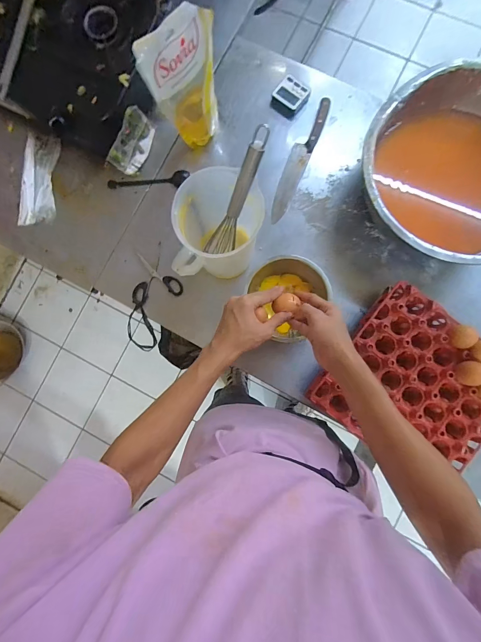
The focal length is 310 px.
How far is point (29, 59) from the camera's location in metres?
0.644

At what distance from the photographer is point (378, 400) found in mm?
417

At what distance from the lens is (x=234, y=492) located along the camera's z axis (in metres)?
0.319

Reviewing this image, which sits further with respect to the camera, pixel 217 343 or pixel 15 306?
pixel 15 306

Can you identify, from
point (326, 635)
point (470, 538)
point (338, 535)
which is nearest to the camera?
point (326, 635)

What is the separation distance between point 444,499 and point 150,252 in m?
0.677

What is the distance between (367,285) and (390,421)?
1.250 ft

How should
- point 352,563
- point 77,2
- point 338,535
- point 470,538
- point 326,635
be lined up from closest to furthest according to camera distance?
point 326,635, point 352,563, point 338,535, point 470,538, point 77,2

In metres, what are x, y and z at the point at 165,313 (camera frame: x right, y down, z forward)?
(-0.174, -0.018, 0.706)

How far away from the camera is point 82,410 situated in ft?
5.283

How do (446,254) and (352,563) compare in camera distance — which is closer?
(352,563)

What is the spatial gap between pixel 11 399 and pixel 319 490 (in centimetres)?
182.9

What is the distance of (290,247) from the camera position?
72.3 cm

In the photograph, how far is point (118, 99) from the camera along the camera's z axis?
2.182ft

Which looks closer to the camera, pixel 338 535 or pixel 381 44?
pixel 338 535

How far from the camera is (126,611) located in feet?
0.609

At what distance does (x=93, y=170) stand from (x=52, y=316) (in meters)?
1.178

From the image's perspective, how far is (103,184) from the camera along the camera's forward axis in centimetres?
73.8

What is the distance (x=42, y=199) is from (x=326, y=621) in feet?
2.928

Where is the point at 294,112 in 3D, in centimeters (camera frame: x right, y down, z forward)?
(12.2, -47.9, 72.8)

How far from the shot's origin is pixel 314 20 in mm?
1630

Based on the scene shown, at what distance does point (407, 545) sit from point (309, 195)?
656 millimetres

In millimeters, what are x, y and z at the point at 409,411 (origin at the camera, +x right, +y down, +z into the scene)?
(311, 167, 586)
